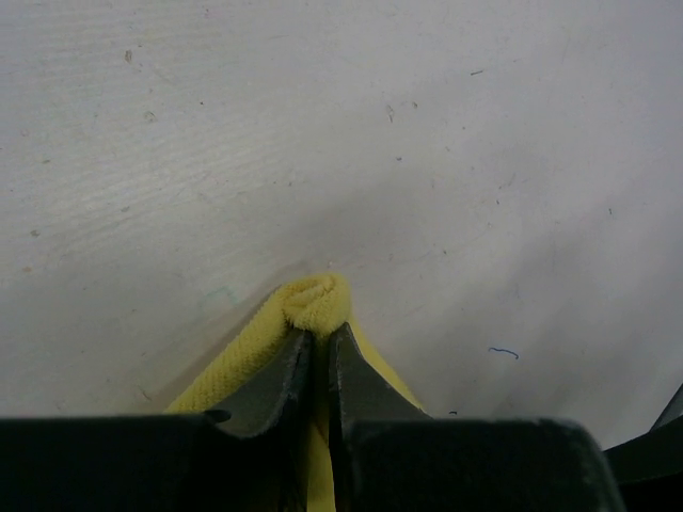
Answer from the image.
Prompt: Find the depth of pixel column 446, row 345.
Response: 19.5 centimetres

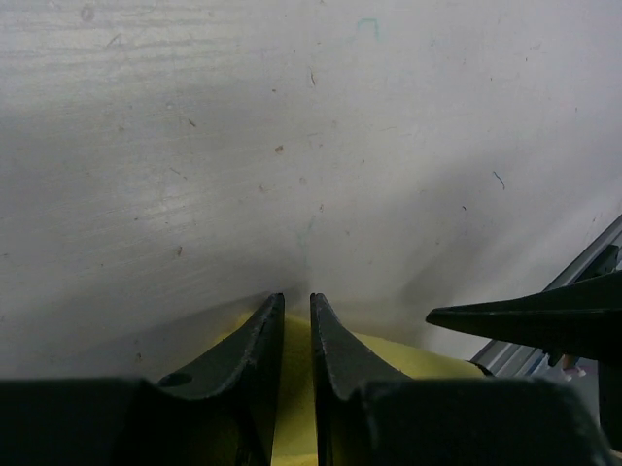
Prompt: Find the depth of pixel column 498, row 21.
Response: 21.1 centimetres

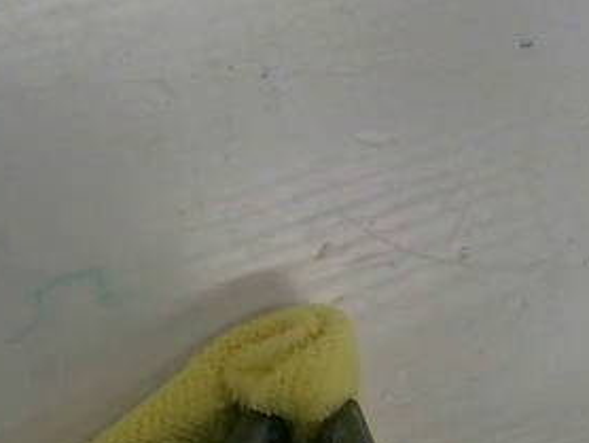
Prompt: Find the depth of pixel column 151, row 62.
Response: 14.2 centimetres

